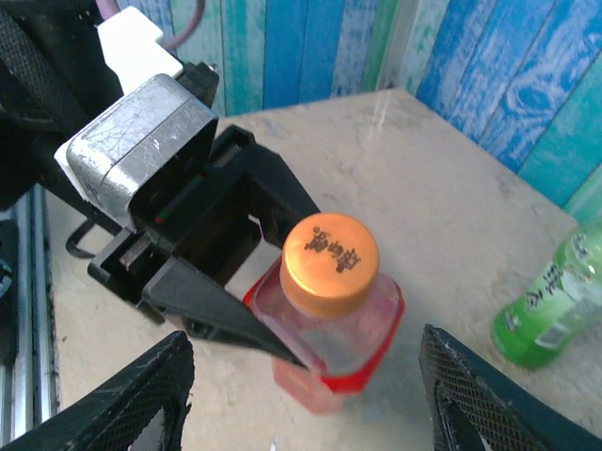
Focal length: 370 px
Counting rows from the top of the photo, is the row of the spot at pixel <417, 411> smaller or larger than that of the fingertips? larger
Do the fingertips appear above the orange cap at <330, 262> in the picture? no
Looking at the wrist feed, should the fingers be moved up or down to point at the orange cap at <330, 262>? up
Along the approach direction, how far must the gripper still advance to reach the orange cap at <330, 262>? 2 cm
